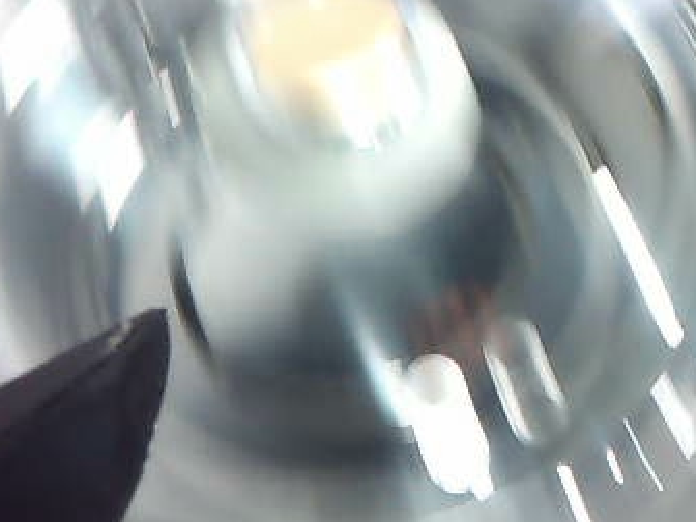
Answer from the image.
Please indicate whether the lid at pixel (357, 92) is to the left or right of the robot's gripper in the image. Answer in JSON.
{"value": "left"}
After a forward step of 9 inches, would the gripper's fingertips sit short of the lid at pixel (357, 92)? Answer in JSON.
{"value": false}
